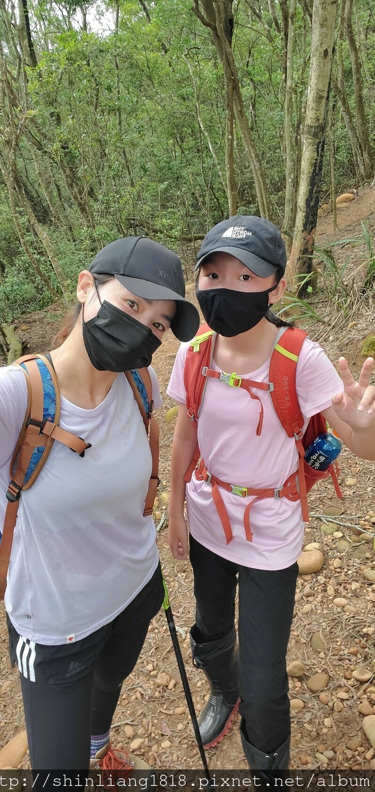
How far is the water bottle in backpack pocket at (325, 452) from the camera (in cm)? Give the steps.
Edges: (336, 437), (309, 466)
Actual span ≈ 15.0 cm
Apparent span = √((336 - 309)² + (466 - 437)²) = 40 px
Focal length ≈ 440 px
Distance = focal length × actual span / apparent span = 440 × 15.0 / 40 = 165.0 cm
